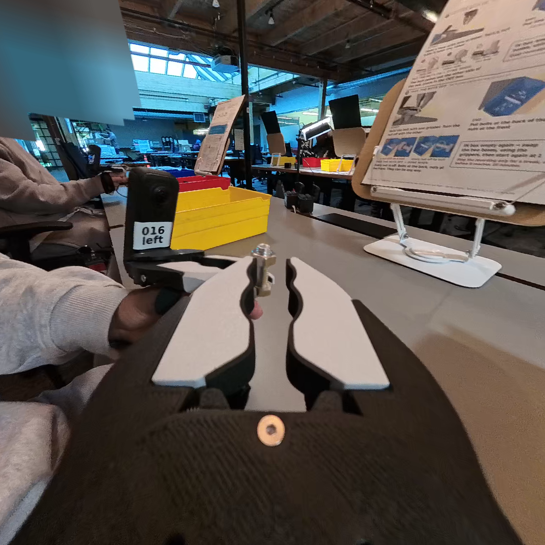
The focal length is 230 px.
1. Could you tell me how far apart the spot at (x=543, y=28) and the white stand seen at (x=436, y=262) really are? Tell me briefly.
My estimate is 0.357 metres.
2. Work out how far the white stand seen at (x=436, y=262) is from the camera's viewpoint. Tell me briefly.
The camera is 0.469 metres from the white stand seen at (x=436, y=262).
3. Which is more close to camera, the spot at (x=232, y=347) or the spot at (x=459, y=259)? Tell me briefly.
The spot at (x=232, y=347) is closer to the camera.
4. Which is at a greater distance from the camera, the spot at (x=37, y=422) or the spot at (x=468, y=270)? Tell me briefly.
It would be the spot at (x=468, y=270).
